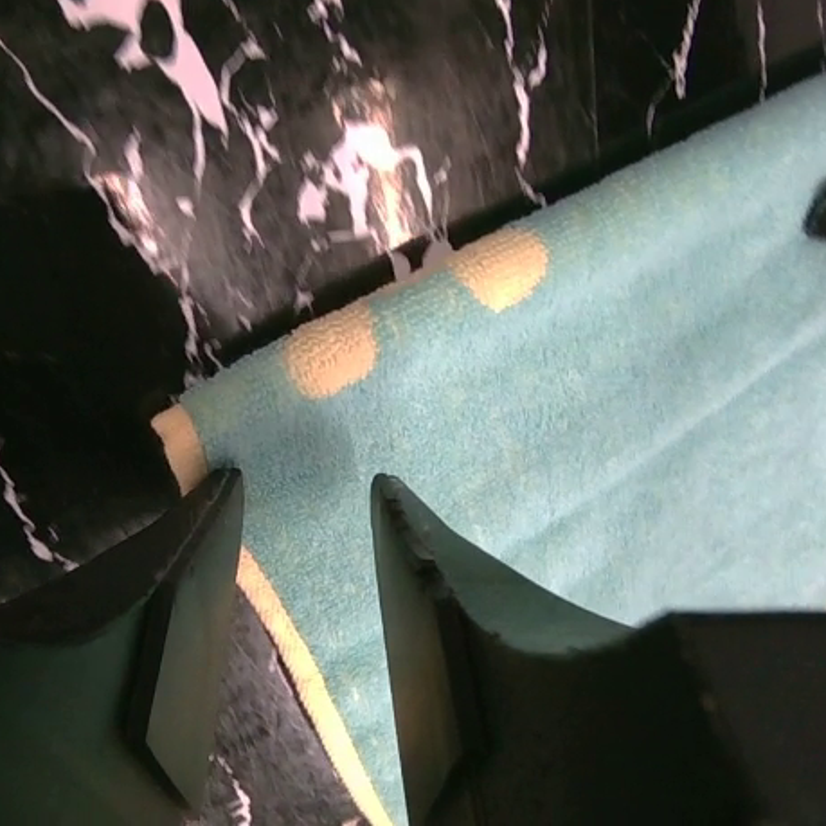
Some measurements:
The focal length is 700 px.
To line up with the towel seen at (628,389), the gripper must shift right.
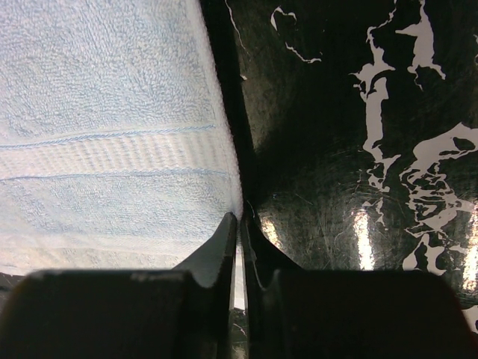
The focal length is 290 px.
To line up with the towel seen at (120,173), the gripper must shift left.
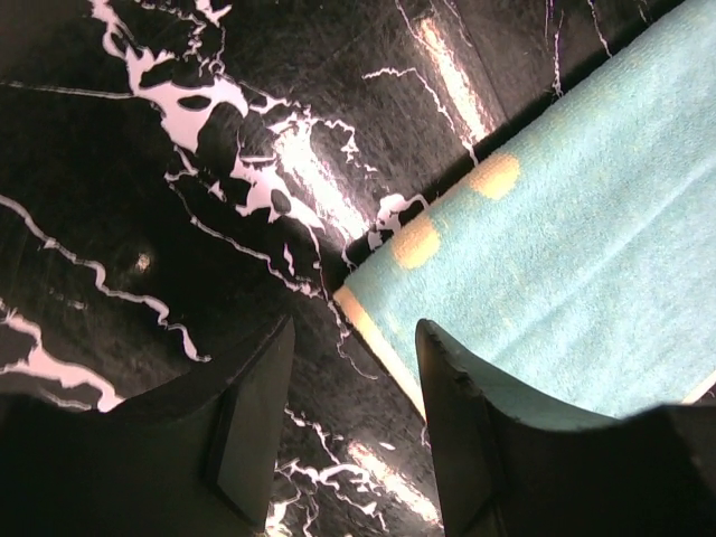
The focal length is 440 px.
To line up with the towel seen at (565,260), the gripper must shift right.
